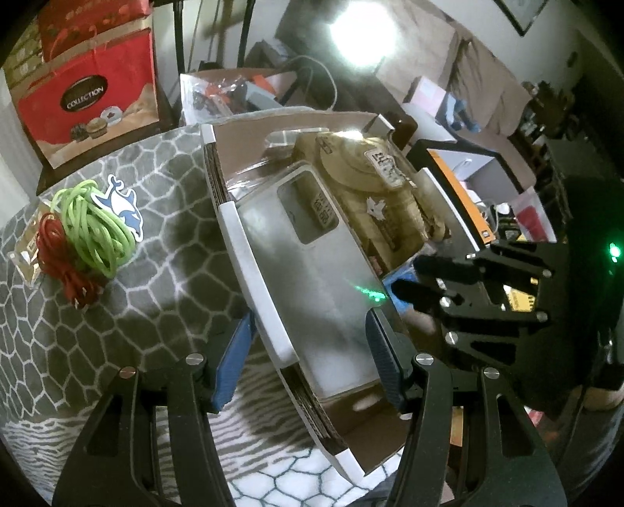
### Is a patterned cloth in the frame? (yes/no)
yes

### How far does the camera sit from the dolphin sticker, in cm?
~15.8 centimetres

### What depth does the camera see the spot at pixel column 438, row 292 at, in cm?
~13.5 centimetres

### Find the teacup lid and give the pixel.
not found

